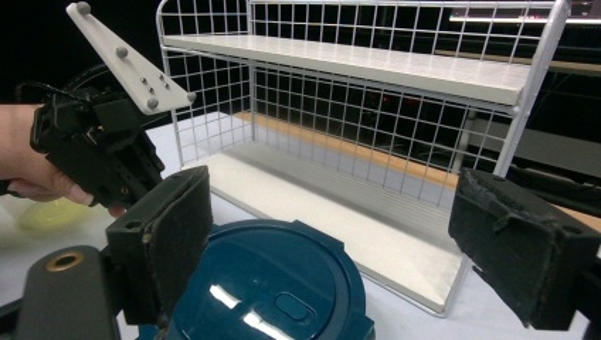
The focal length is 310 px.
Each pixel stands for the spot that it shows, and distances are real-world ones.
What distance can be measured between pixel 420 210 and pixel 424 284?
0.125 m

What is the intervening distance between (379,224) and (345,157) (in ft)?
0.684

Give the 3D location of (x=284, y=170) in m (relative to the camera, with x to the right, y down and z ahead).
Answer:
(-0.023, 0.000, 0.472)

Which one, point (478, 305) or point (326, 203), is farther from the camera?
point (326, 203)

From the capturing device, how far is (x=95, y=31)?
179 millimetres

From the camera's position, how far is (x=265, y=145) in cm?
55.5

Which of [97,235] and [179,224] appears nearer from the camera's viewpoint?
[179,224]

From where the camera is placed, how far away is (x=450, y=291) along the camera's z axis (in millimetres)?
276

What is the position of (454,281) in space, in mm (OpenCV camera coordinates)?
(145, 103, 286)

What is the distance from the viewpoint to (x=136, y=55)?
0.201 metres

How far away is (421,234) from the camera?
1.133 feet

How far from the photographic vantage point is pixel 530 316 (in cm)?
6.4

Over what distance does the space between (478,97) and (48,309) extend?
0.726 ft

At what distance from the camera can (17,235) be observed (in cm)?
33.9

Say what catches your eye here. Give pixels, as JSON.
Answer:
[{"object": "lid", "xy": [277, 298]}]

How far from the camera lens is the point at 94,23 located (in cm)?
17.9

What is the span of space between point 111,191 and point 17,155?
0.222 feet

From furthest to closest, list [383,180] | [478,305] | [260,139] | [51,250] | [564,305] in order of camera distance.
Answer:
[260,139] → [383,180] → [51,250] → [478,305] → [564,305]
